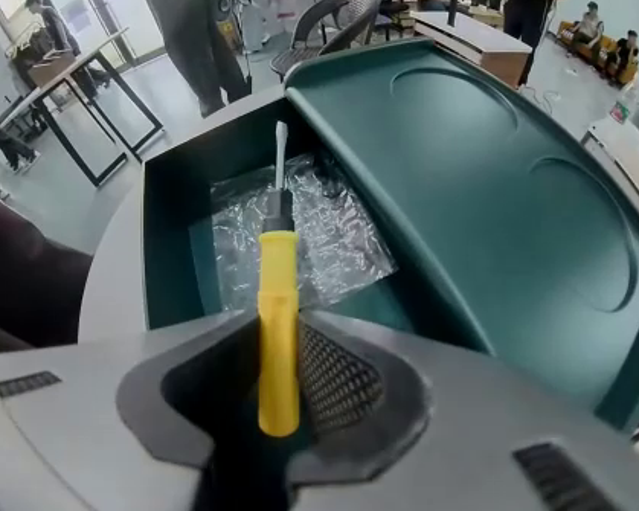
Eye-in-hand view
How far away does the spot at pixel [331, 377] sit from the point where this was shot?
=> The spot at pixel [331, 377] sits about 84 mm away.
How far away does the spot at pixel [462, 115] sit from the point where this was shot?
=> The spot at pixel [462, 115] sits about 111 mm away.
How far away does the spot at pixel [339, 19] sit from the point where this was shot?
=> The spot at pixel [339, 19] sits about 857 mm away.
